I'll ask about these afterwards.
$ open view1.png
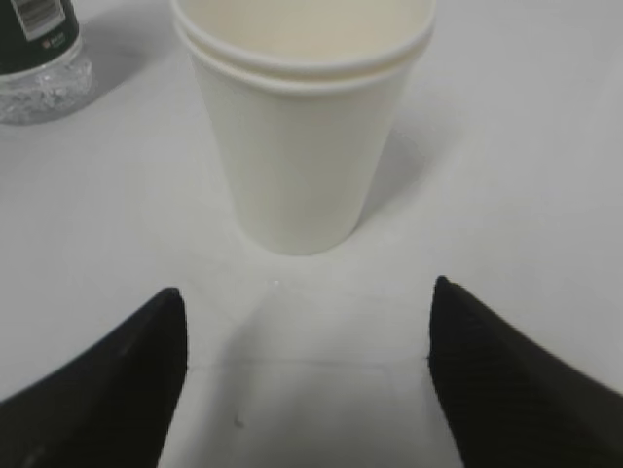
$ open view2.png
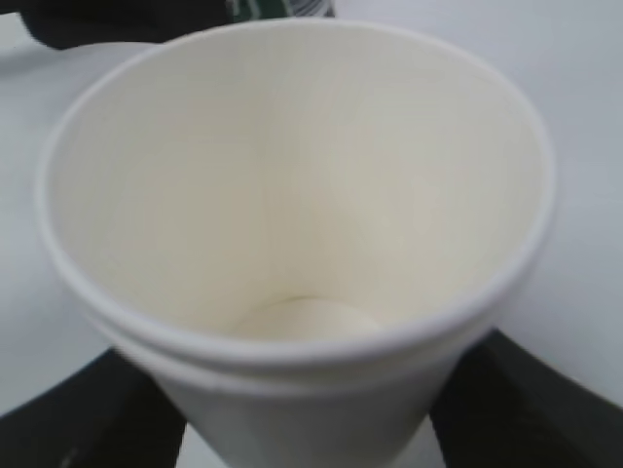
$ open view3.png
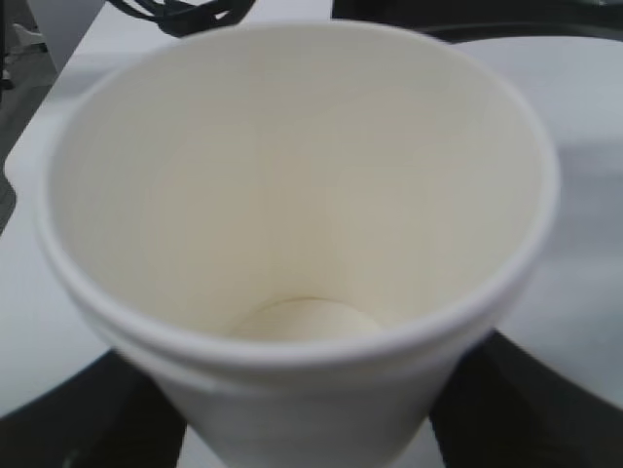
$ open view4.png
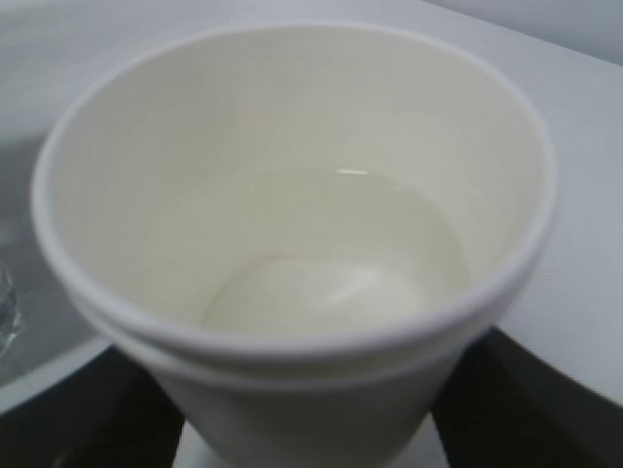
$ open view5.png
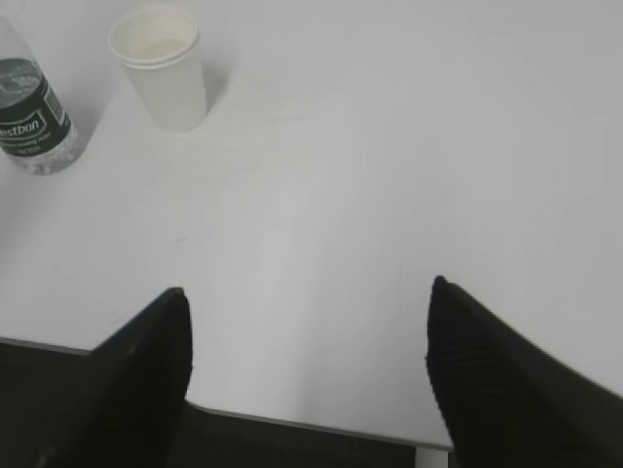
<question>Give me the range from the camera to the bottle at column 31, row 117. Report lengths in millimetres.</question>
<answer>382</answer>
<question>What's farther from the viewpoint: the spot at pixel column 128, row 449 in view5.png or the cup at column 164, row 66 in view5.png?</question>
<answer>cup at column 164, row 66 in view5.png</answer>
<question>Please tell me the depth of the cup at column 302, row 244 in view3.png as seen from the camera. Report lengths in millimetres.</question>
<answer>138</answer>
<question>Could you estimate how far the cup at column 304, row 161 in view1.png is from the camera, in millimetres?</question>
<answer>145</answer>
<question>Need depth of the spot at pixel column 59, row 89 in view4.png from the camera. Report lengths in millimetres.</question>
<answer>316</answer>
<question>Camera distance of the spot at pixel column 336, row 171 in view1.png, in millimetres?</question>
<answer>155</answer>
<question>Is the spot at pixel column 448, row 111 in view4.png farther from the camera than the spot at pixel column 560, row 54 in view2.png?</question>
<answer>No</answer>
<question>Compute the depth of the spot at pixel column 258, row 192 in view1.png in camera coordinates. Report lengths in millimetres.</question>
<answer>162</answer>
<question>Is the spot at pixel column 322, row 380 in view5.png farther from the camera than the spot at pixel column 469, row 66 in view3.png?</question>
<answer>Yes</answer>
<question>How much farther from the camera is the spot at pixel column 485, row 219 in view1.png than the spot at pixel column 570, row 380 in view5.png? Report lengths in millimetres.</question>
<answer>127</answer>
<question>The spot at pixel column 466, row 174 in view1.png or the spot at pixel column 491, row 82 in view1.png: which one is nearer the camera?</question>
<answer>spot at pixel column 466, row 174 in view1.png</answer>
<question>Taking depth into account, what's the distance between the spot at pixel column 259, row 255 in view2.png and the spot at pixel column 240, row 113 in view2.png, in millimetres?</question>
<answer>46</answer>
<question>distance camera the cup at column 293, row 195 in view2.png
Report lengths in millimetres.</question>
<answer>126</answer>
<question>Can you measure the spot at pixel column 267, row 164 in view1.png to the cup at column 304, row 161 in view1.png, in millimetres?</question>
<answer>12</answer>
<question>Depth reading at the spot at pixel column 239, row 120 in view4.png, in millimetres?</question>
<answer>106</answer>
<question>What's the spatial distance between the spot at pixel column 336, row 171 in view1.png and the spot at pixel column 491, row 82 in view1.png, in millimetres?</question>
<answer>160</answer>
